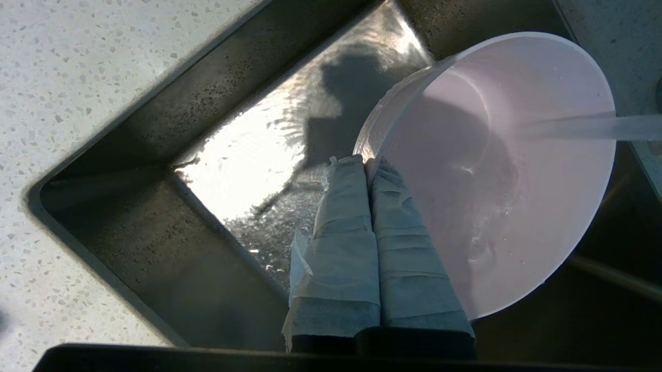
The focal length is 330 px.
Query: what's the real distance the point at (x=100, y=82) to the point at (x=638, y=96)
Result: 41.8 cm.
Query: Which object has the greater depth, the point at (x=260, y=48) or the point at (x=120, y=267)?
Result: The point at (x=260, y=48).
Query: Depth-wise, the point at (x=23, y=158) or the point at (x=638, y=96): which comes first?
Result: The point at (x=23, y=158).
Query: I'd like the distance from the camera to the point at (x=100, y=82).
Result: 22.1 cm.
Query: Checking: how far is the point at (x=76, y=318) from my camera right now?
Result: 24.1 cm.
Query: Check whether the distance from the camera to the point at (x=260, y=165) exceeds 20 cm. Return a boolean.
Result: True
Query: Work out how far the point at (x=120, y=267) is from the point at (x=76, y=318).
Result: 4.4 cm.
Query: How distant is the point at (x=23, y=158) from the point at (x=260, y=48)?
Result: 20.2 cm.
